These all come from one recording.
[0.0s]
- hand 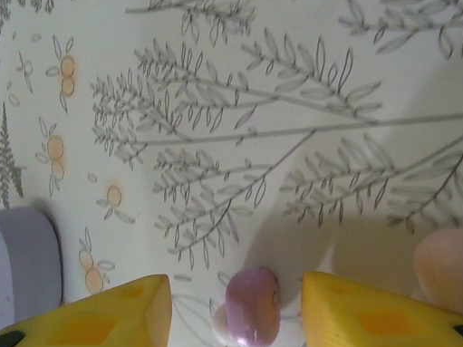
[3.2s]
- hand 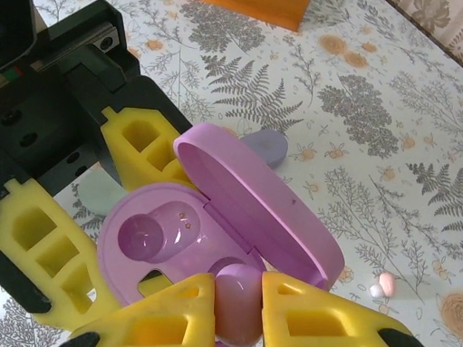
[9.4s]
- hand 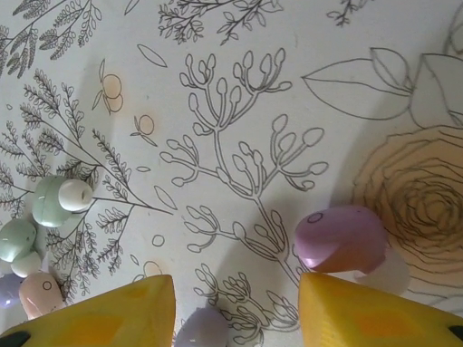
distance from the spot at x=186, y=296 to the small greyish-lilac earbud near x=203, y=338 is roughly 1.9 centimetres
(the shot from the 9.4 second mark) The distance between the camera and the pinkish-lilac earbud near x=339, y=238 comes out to 8.3 centimetres.
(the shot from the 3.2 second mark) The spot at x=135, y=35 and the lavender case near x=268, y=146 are 25.1 centimetres apart.
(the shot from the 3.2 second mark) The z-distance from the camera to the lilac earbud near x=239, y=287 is 8.8 centimetres.
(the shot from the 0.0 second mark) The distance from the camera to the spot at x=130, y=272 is 14.1 centimetres.
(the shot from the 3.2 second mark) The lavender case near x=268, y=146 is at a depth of 37.3 centimetres.
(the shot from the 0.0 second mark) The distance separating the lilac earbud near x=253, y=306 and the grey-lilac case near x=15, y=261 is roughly 10.6 centimetres.
